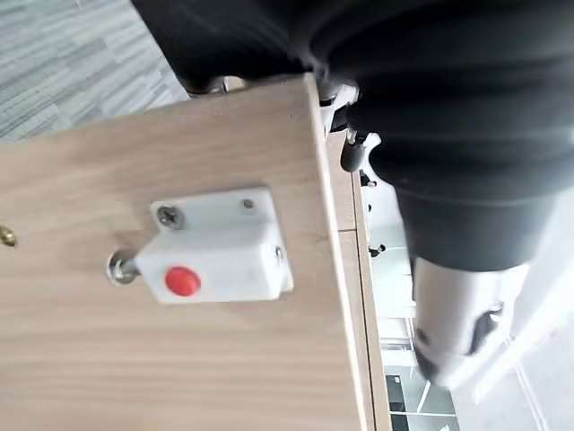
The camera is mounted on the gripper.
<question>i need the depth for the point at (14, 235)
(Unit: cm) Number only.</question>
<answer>13.0</answer>
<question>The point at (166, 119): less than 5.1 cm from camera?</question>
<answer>no</answer>
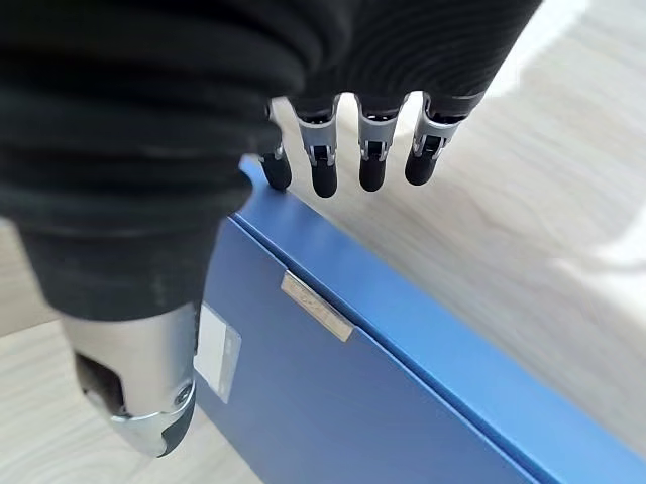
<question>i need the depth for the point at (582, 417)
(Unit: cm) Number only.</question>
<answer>12.4</answer>
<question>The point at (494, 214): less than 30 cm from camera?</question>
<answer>yes</answer>
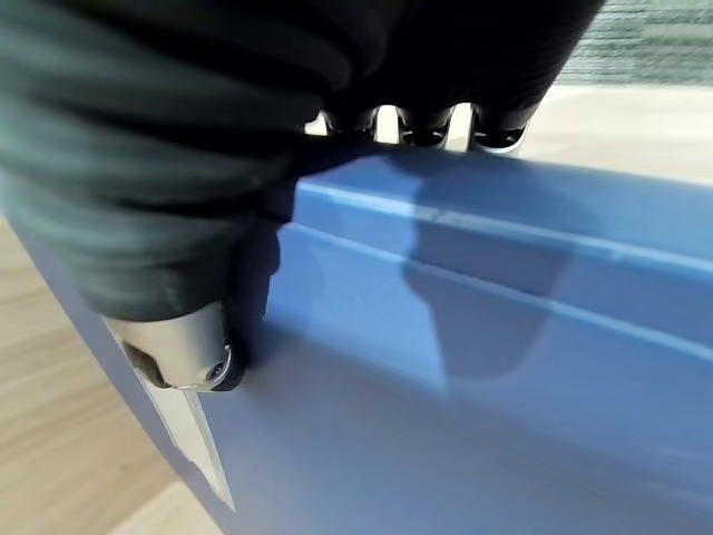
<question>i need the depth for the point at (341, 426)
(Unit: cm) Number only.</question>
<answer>9.4</answer>
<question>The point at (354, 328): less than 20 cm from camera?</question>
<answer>yes</answer>
